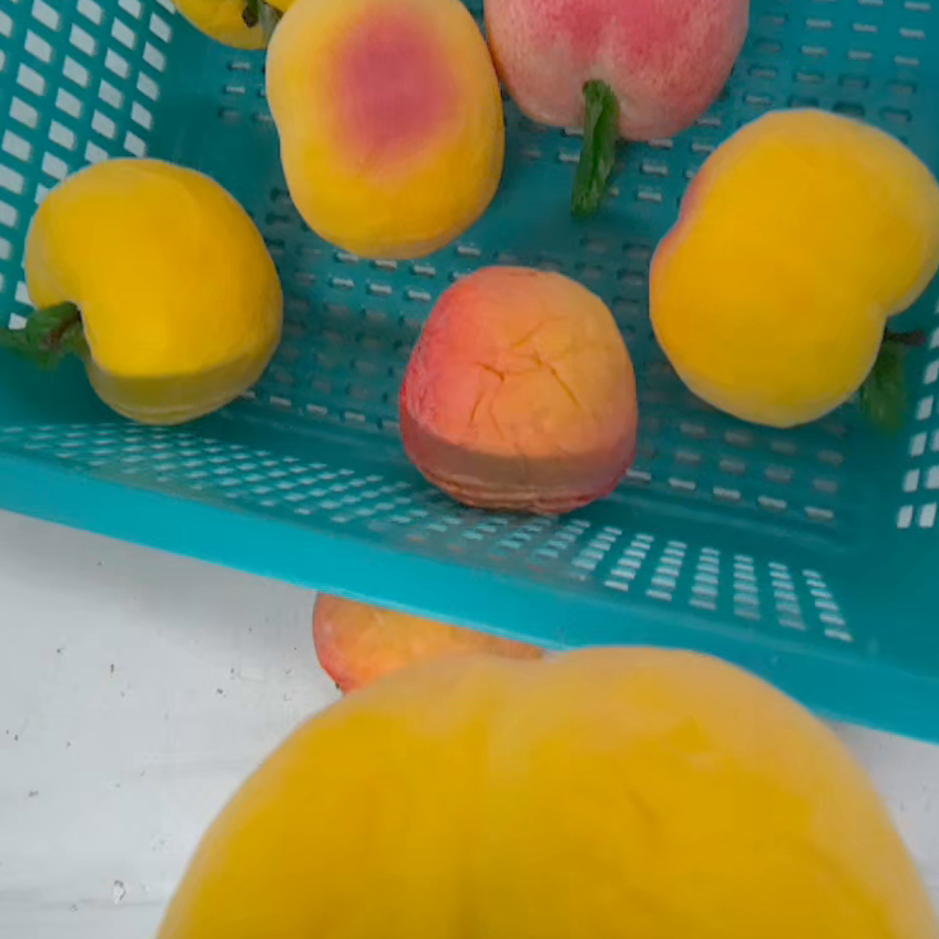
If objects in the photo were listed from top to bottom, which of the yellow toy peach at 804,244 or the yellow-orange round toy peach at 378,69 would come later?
the yellow toy peach

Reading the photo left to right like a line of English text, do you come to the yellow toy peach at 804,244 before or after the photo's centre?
after

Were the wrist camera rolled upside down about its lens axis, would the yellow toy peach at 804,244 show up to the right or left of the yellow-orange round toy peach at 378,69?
left

